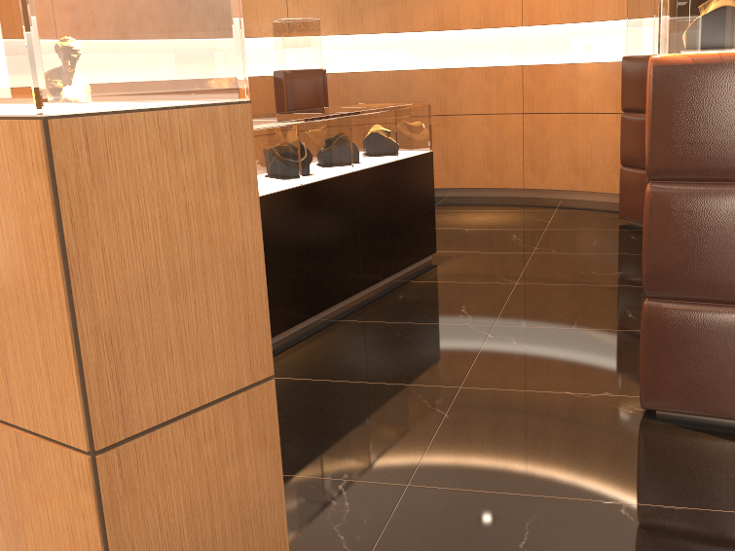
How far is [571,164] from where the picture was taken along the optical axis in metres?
9.24

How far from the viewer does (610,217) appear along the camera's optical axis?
8201 millimetres

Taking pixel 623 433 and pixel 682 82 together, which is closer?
pixel 682 82

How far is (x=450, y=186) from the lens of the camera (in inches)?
391

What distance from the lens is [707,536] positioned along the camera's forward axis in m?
2.70

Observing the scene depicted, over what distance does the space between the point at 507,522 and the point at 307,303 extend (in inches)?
99.3

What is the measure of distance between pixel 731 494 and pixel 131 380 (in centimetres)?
234

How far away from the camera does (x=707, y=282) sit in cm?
337

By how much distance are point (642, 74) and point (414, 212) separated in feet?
8.39

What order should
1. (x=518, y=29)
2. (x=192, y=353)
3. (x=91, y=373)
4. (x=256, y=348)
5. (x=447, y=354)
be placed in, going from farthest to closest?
(x=518, y=29) > (x=447, y=354) > (x=256, y=348) > (x=192, y=353) > (x=91, y=373)

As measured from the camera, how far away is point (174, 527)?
150 cm

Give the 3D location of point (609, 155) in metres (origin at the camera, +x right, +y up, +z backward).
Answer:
(2.53, 1.26, -8.91)

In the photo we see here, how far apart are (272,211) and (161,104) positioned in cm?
338

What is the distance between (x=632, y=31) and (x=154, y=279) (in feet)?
22.8

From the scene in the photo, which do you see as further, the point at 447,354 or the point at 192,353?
the point at 447,354

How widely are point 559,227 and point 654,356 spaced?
174 inches

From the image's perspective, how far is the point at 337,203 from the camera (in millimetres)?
5397

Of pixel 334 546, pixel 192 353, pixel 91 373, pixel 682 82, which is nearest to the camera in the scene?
pixel 91 373

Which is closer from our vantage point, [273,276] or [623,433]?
[623,433]

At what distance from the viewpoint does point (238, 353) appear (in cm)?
158

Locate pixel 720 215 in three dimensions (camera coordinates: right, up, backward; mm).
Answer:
(1371, 233, -3282)

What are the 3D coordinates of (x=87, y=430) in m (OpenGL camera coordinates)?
(-0.43, -0.24, -1.36)

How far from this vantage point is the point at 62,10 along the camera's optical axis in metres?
1.25
